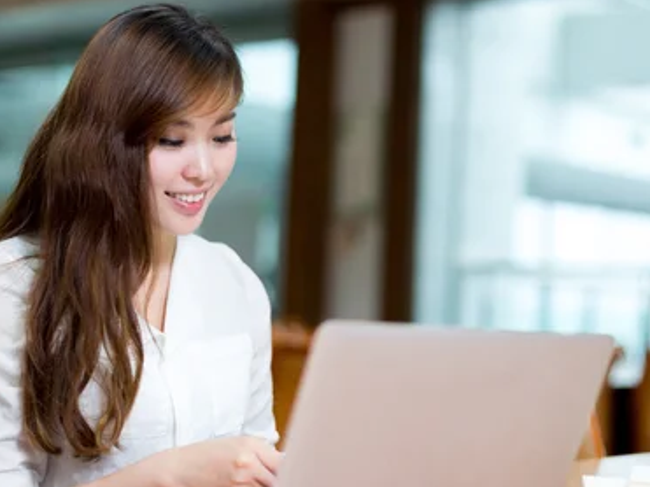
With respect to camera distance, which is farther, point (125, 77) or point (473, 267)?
point (473, 267)

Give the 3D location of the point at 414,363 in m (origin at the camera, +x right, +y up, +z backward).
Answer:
(0.07, -0.09, -1.05)

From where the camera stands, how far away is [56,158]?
1667 mm

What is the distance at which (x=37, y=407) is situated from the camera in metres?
1.56

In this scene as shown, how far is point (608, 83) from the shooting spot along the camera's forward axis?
23.1 feet

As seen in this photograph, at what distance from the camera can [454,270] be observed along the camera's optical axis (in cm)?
750

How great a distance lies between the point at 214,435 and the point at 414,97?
5950 mm

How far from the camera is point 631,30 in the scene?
6933mm

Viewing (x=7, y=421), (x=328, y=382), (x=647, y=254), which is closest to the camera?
(x=328, y=382)

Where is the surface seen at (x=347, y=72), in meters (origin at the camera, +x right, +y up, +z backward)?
(0.13, 0.99, -7.96)

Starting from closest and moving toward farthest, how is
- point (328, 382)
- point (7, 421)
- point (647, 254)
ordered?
point (328, 382), point (7, 421), point (647, 254)

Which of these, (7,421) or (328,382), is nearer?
(328,382)

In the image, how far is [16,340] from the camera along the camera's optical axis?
158 centimetres

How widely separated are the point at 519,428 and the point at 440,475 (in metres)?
0.08

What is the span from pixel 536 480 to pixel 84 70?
0.79 m

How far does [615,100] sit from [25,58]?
469cm

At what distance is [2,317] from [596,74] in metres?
5.85

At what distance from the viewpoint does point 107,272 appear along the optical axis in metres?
1.62

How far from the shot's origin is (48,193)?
1675mm

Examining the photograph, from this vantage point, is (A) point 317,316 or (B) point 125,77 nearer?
(B) point 125,77

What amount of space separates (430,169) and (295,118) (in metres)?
0.87

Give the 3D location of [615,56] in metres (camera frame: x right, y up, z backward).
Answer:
(1.48, 0.95, -7.00)

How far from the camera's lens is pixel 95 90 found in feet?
5.44
